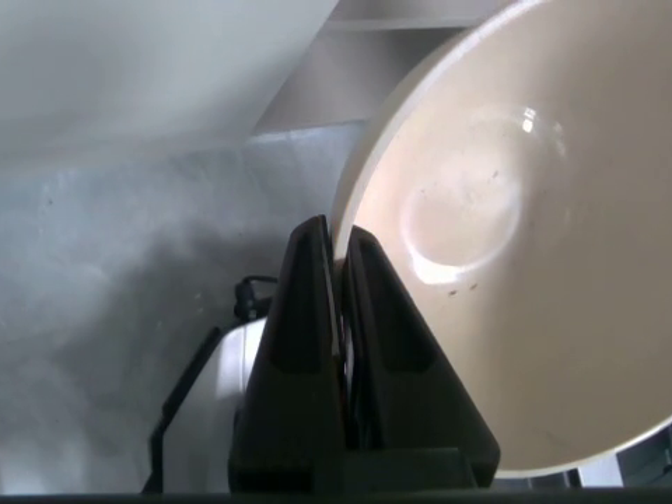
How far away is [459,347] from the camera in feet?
0.56

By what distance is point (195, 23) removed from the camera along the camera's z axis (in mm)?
310

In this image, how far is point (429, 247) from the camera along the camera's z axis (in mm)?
166

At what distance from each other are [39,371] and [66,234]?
0.21m

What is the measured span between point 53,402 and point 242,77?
0.56 metres

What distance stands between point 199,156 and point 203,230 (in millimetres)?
122

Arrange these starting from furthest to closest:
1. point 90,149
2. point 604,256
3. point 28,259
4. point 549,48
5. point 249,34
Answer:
point 28,259 > point 90,149 > point 249,34 > point 604,256 > point 549,48

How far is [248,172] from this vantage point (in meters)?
0.77

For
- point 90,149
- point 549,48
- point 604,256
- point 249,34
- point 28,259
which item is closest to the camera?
point 549,48

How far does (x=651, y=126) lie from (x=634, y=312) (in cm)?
6.1

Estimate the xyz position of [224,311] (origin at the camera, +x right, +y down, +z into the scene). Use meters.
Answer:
(-0.188, 0.100, 0.757)

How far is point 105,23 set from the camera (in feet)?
0.92

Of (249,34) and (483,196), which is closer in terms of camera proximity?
(483,196)

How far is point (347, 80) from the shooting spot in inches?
28.76

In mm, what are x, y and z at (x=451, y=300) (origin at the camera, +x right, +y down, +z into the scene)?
(42, 18, 173)

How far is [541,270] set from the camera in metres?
0.17

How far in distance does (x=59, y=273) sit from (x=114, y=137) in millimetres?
290

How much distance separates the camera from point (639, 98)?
5.86 inches

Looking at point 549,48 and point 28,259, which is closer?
point 549,48

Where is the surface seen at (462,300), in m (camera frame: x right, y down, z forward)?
(0.047, 0.018, 0.174)

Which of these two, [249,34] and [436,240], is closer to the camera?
[436,240]

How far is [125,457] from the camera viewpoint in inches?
27.17

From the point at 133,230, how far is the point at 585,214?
0.67m
